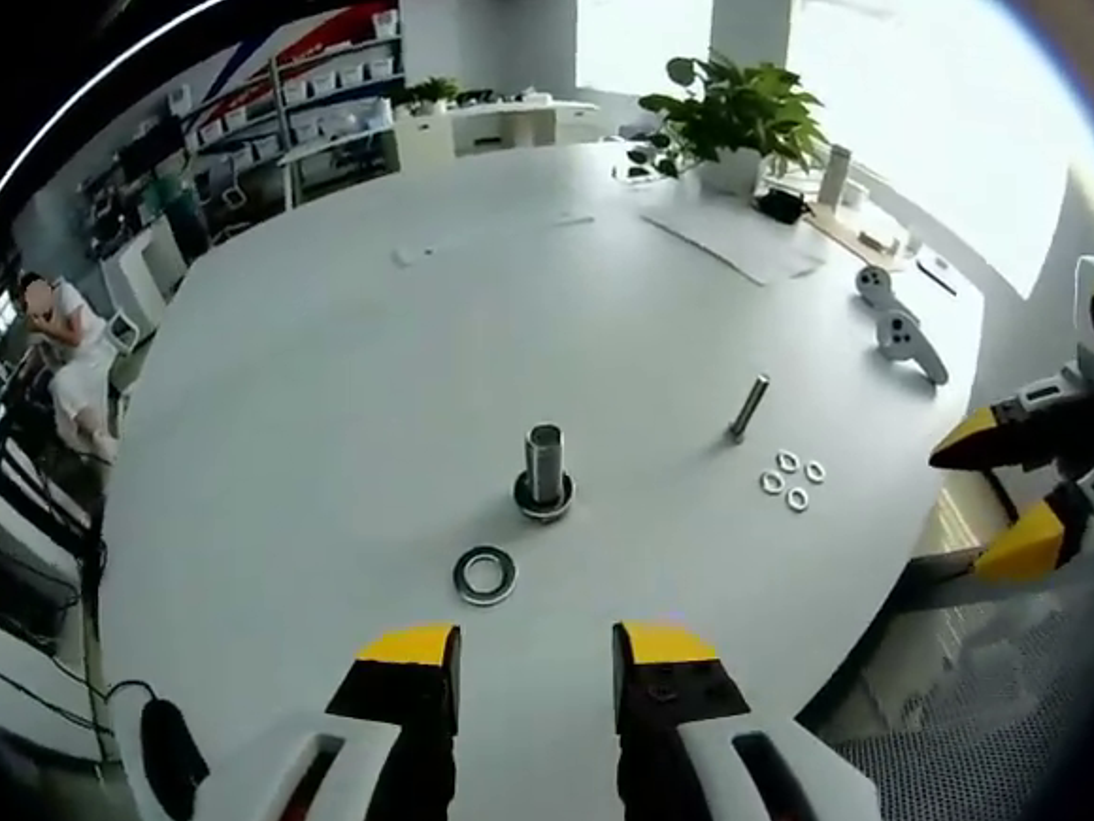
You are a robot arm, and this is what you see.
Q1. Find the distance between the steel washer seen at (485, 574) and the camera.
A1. 22.5 cm.

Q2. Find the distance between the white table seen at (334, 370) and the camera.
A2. 33.7 cm.

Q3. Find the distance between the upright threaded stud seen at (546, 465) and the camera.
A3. 20.5 cm.

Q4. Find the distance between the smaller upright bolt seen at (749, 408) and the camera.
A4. 25.0 cm.

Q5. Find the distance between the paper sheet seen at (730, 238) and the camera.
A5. 50.9 cm.

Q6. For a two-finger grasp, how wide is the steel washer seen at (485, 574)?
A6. 3.7 cm.

